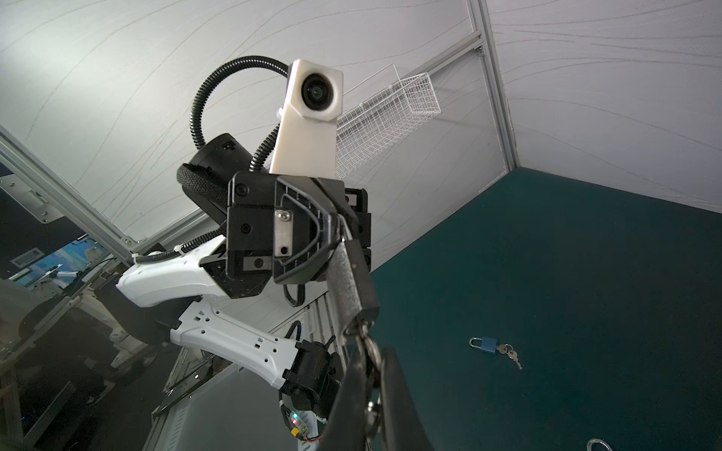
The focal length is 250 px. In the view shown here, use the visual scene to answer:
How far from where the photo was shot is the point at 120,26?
1.583 feet

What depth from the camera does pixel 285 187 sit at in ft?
0.54

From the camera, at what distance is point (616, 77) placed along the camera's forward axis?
49.0 centimetres

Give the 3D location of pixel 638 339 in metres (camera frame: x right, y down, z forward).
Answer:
(0.387, 0.169, 0.372)

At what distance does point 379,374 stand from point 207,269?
0.917ft

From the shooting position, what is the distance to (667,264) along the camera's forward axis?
1.405ft

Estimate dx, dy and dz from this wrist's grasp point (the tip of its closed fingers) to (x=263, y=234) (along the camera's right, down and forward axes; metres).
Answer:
(-0.074, -0.040, 0.077)

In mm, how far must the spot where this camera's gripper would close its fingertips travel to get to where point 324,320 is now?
672

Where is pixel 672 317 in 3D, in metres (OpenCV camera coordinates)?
(0.439, 0.139, 0.372)

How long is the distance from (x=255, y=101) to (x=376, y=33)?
32.9cm

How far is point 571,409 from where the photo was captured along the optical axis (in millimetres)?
349

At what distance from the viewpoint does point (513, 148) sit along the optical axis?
0.83 meters

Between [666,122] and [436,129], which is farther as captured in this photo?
[436,129]

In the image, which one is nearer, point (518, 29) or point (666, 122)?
point (666, 122)

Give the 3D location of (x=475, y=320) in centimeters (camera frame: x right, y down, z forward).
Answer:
(20.3, 19.3, 51.1)

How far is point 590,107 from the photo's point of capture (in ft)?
1.84

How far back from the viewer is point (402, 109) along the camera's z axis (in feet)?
2.26

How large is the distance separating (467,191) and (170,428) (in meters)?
1.06

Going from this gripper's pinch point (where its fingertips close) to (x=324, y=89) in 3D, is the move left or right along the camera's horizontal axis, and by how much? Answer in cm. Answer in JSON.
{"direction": "left", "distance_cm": 3.3}

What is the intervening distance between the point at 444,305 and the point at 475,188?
17.25 inches

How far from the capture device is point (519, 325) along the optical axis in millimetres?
464

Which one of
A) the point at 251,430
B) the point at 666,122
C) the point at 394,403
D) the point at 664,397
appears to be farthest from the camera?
the point at 251,430

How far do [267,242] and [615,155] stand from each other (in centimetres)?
74.0

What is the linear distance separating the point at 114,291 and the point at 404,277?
0.56 metres

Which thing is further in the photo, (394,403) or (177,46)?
(177,46)

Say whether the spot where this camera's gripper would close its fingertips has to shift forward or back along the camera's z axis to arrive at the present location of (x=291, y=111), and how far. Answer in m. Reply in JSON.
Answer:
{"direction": "forward", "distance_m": 0.081}

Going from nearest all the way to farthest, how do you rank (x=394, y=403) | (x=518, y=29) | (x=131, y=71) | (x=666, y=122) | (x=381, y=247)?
(x=394, y=403) → (x=666, y=122) → (x=131, y=71) → (x=518, y=29) → (x=381, y=247)
